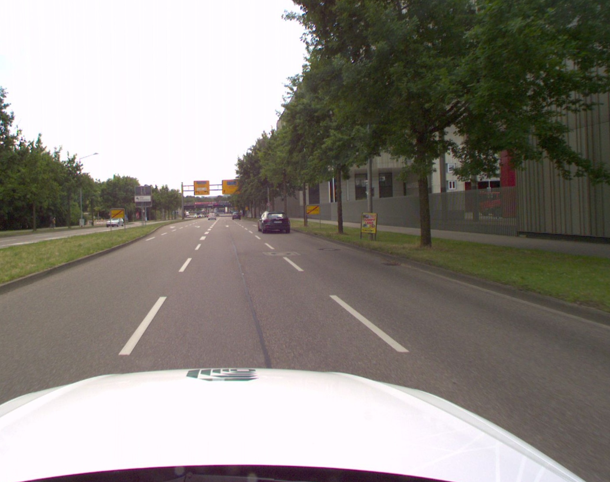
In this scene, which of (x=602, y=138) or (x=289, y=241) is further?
(x=289, y=241)

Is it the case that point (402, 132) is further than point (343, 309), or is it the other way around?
point (402, 132)

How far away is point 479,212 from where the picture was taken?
78.8ft

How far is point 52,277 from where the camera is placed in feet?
28.6

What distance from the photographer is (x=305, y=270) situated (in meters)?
10.6

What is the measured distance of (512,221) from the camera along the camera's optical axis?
71.0ft

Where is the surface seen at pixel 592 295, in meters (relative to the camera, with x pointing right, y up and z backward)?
(4.04, -0.75, -7.33)

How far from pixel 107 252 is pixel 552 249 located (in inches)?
569

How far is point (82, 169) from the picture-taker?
48.6 meters

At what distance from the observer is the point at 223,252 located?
47.7 ft

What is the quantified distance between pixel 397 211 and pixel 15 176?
3469cm

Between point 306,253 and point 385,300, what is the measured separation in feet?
23.0

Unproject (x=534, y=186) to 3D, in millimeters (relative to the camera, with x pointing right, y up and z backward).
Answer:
(9279, 2368, -20263)

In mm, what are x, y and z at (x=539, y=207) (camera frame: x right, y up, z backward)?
(9338, 1495, -20064)

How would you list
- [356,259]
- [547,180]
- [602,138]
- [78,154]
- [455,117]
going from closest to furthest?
[356,259]
[455,117]
[602,138]
[547,180]
[78,154]

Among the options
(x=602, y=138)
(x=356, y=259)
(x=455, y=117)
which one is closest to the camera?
(x=356, y=259)

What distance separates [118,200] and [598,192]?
67.3 m

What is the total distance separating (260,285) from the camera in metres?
8.42

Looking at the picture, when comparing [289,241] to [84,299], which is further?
[289,241]

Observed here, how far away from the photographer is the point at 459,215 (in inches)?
1020

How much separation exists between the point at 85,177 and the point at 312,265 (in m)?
44.9

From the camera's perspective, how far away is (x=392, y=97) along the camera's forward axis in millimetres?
10838

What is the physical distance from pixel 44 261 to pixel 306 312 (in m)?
7.38
